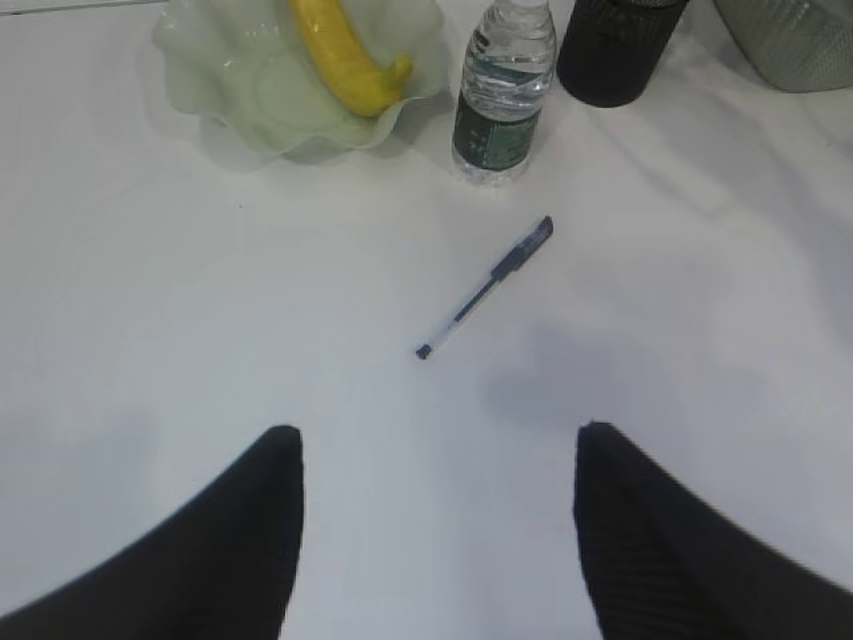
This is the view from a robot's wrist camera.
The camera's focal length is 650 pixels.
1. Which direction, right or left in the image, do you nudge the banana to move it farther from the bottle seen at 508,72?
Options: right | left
left
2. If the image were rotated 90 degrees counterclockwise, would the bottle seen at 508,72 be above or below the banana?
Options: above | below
above
